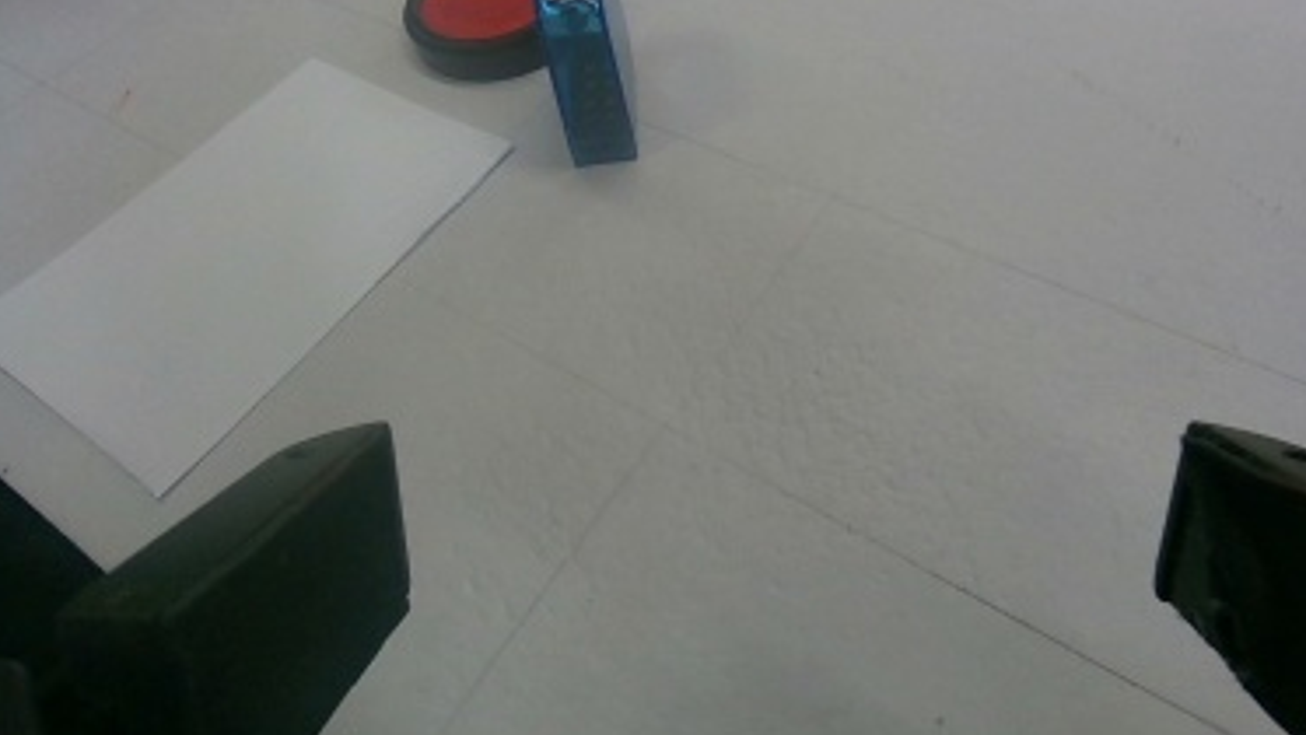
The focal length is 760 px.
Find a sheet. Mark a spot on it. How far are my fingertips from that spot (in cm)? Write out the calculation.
Where the fingertips would meet: at (769, 445), depth ~ 11.2 cm
Sheet: at (232, 267), depth ~ 24.3 cm
Forward = object depth - fingertip depth = 24.3 - 11.2 = 13.1 cm
Right of the fingertips ~ -16.2 cm
Down from the fingertips ~ -4.9 cm
Distance = sqrt(forward**2 + right**2 + down**2) = sqrt(13.1**2 + (-16.2)**2 + (-4.9)**2) = 21.4 cm
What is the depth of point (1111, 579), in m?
0.17
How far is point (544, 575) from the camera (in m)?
0.18
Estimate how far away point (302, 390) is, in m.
0.22
